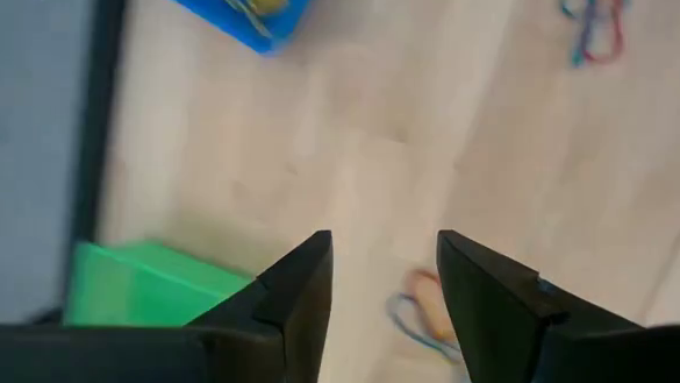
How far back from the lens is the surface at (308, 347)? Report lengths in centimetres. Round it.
approximately 7 cm
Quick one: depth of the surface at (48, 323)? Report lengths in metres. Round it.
approximately 0.40 m
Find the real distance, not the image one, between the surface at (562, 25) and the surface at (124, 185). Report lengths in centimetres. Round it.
approximately 39 cm
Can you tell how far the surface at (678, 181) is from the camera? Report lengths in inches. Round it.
approximately 11 in
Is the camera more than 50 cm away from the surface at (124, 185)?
no
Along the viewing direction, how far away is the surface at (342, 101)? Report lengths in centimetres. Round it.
approximately 31 cm
